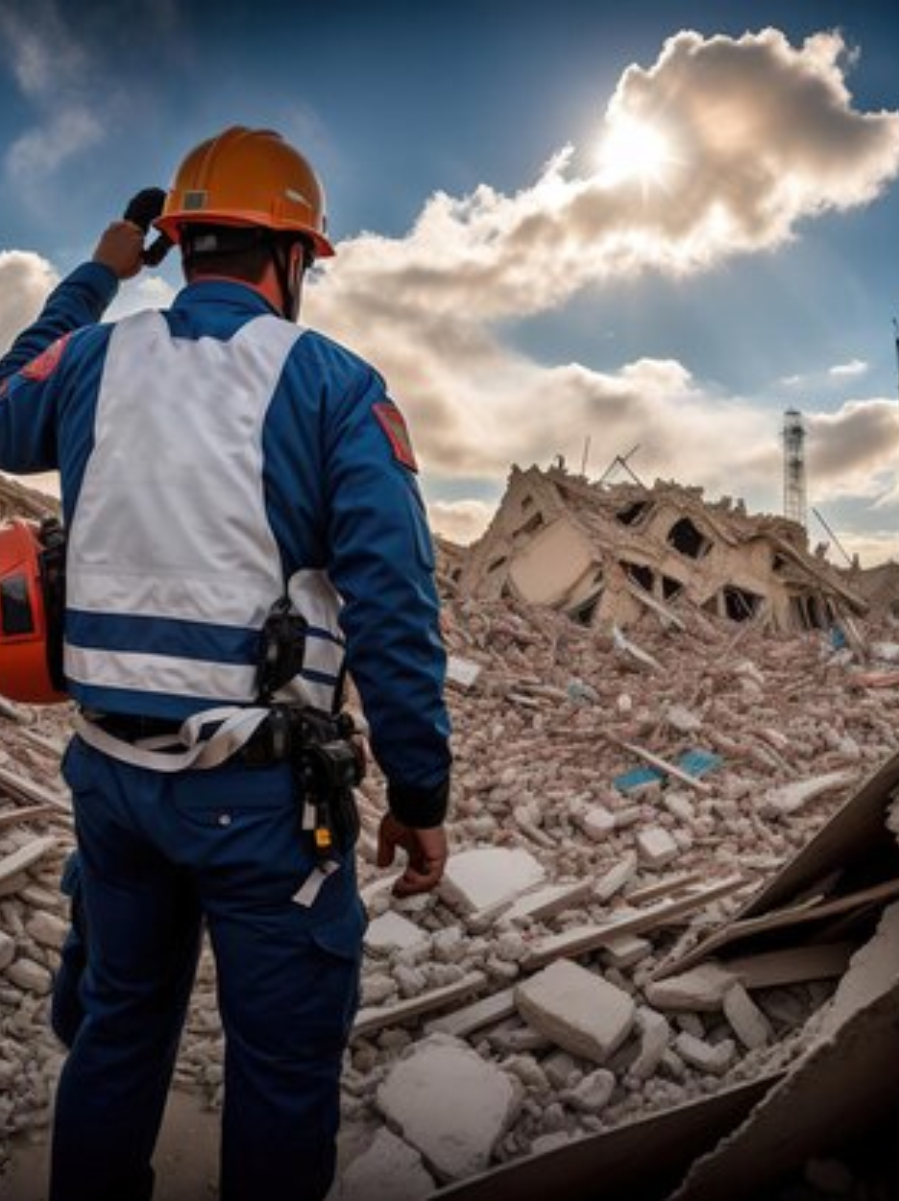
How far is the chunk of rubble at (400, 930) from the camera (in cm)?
427.7
